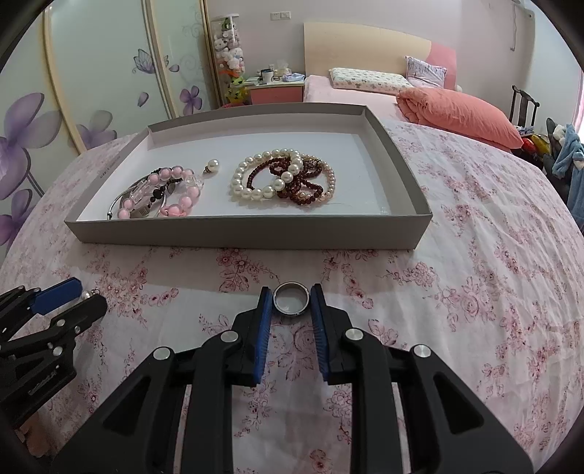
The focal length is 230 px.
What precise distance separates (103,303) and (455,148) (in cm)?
44.2

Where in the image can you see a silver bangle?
(111,211)

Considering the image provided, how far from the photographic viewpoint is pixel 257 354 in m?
0.072

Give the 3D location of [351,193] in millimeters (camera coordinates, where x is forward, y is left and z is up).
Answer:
(182, -50, 36)

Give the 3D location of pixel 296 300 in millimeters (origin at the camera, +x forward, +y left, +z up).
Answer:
(125, -3, -37)

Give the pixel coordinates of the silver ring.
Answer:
[291,299]

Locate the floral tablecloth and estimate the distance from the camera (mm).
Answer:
(475, 277), 124 mm

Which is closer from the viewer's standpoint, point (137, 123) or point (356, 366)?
point (356, 366)

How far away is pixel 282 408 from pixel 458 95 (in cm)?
141.8

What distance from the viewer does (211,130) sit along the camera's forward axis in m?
0.276

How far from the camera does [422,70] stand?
1.308m

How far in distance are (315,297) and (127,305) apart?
5.27 inches

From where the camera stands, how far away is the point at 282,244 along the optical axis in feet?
0.470

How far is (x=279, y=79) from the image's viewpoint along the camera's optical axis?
1.572 metres

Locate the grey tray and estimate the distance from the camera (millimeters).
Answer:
(256, 233), 136 millimeters

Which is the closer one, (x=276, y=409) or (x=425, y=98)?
(x=276, y=409)

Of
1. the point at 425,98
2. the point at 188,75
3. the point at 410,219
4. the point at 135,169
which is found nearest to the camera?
the point at 410,219

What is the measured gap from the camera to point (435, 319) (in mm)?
110

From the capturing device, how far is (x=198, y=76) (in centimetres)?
144.9

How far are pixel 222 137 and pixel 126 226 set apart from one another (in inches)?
7.14

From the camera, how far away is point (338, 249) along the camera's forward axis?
14.6 centimetres
